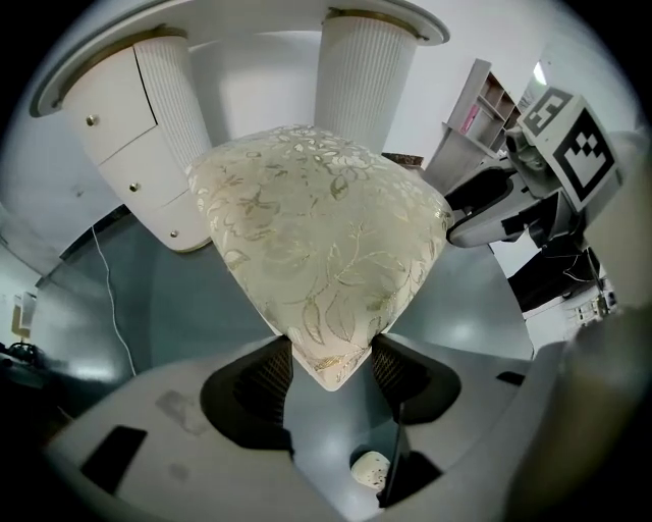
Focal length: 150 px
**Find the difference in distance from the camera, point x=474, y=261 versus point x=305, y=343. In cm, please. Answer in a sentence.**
I'd say 59.1 centimeters.

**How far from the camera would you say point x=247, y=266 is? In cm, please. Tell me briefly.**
Roughly 9.5 centimeters.

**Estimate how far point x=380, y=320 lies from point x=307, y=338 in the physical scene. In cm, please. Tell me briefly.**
Roughly 4.4 centimeters.

